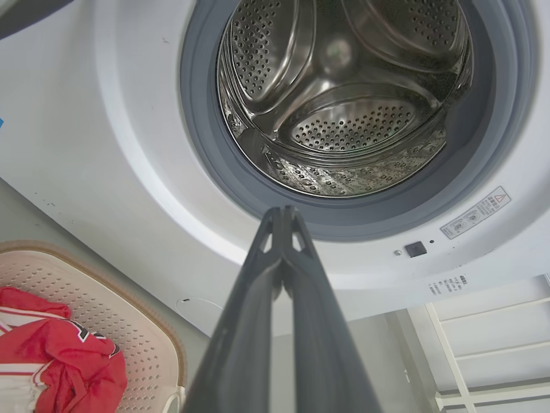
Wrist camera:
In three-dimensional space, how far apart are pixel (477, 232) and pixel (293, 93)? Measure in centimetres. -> Around 48.3 centimetres
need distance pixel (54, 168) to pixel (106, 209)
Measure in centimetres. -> Around 8.3 centimetres
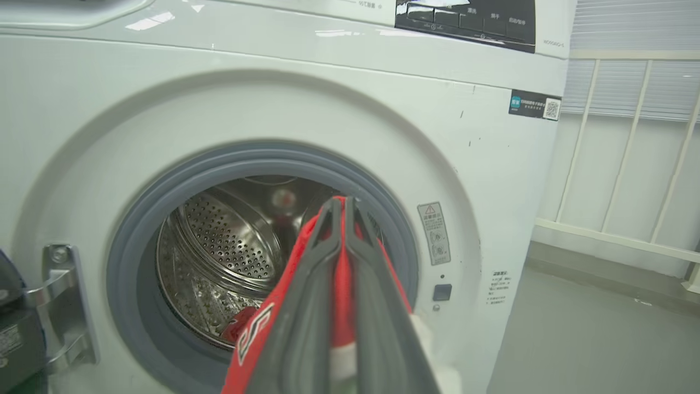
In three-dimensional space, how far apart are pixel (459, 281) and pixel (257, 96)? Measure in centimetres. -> Around 31.7 centimetres
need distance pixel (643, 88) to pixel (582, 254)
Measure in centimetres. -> Around 100.7 centimetres
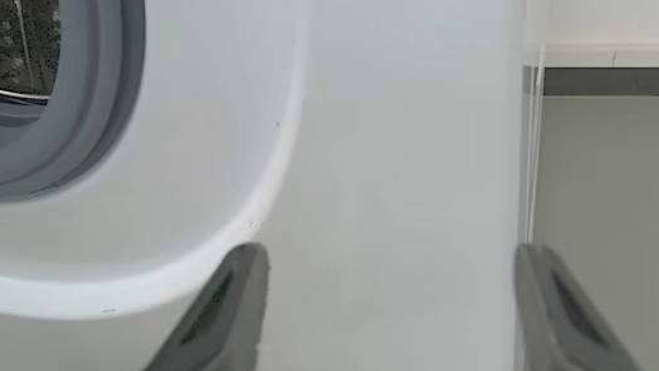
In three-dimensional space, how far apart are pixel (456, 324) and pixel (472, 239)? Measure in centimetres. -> Around 6.1 centimetres
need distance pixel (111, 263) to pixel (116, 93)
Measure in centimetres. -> Around 13.2 centimetres
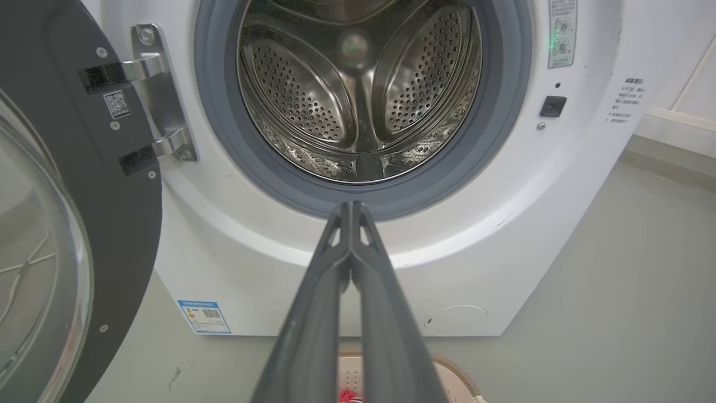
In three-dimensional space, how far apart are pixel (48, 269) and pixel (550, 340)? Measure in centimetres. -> Around 78.5 centimetres
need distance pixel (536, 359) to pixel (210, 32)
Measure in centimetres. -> Around 74.6 centimetres
